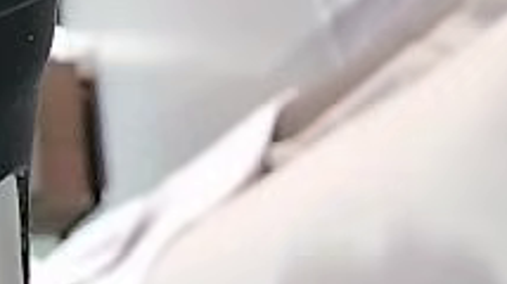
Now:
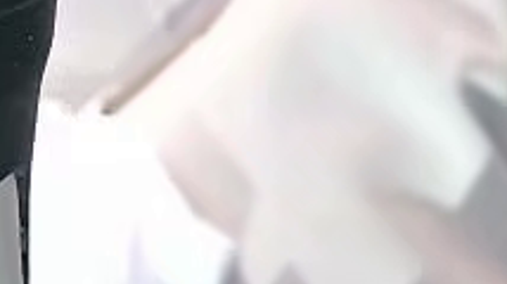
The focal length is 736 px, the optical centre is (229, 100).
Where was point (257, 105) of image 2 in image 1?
out of view
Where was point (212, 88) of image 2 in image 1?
out of view
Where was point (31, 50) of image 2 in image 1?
on the gripper
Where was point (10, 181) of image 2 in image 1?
on the gripper
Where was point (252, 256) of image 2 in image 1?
out of view
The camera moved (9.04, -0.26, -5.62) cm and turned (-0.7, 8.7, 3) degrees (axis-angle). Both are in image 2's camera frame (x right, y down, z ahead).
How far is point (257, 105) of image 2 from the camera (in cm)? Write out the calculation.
In image 1: out of view, so can't triangulate
Depth by eye ≈ 40.4 cm
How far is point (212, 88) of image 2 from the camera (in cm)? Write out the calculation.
In image 1: out of view, so can't triangulate
Depth by eye ≈ 42.6 cm
